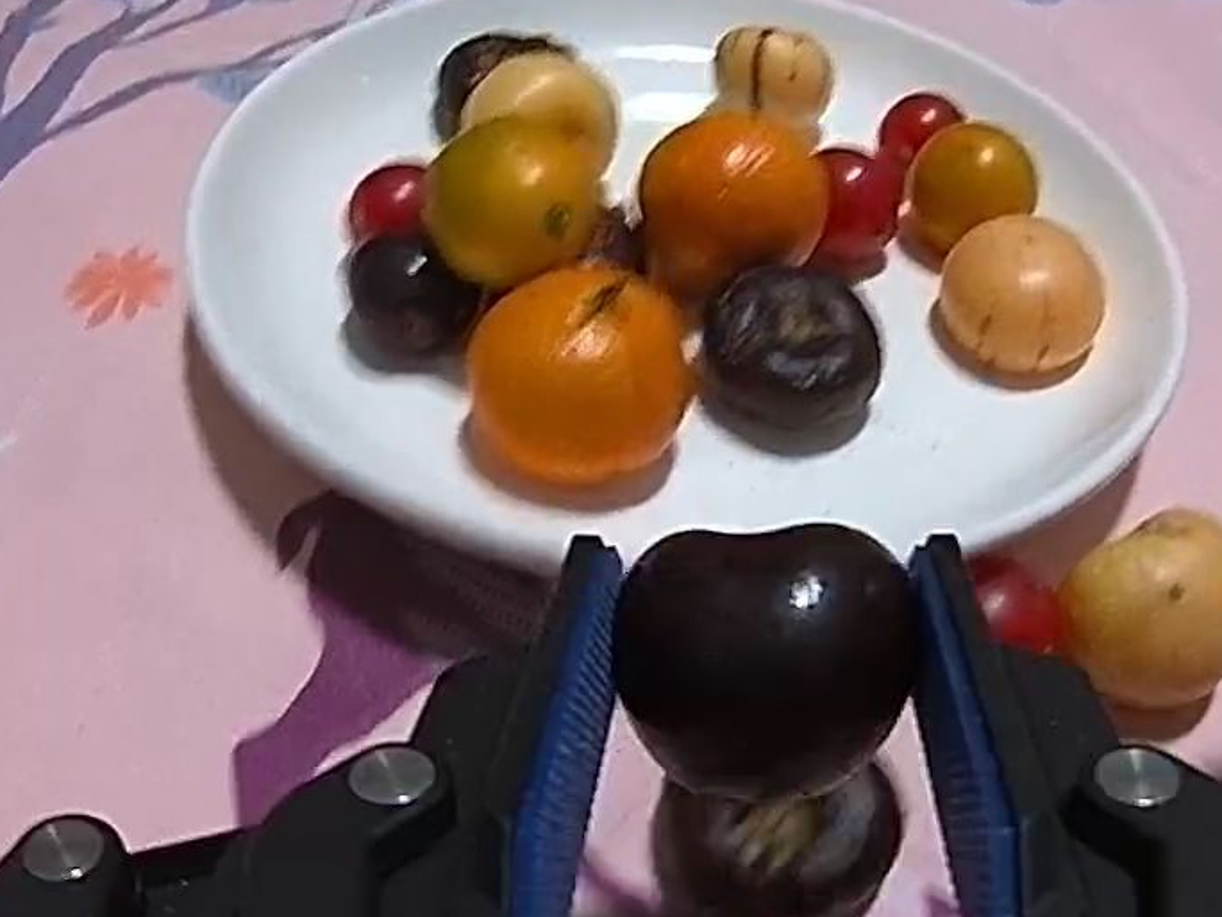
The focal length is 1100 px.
Seen from the camera, which direction should I sweep my arm to get from the dark purple-brown fruit at pixel (770, 658) over to the orange at pixel (581, 385): right or left? -> Left
Should a gripper that must stay clear of the orange at pixel (581, 385) avoid moving left from the dark purple-brown fruit at pixel (770, 658), as seen by the camera? -> Yes
Towing the dark purple-brown fruit at pixel (770, 658) and the orange at pixel (581, 385) away from the lens together, is the orange at pixel (581, 385) the trailing one? -> No
If you had to point to where the white plate at pixel (969, 458) is, would you point right or left of centre? -> Right
